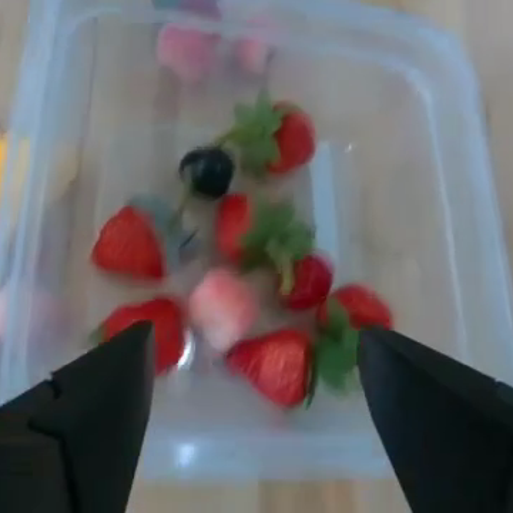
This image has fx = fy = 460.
The red strawberry @ (271, 356) is approximately 28 millimeters in width.
